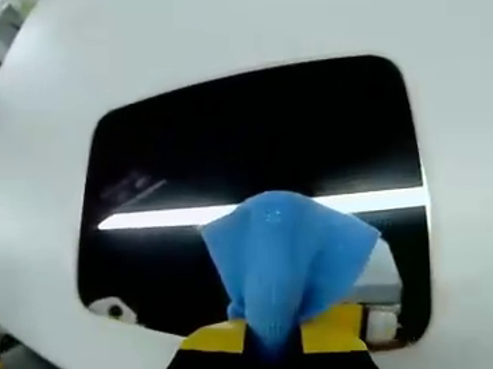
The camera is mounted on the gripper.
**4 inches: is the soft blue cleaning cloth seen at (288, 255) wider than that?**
nope

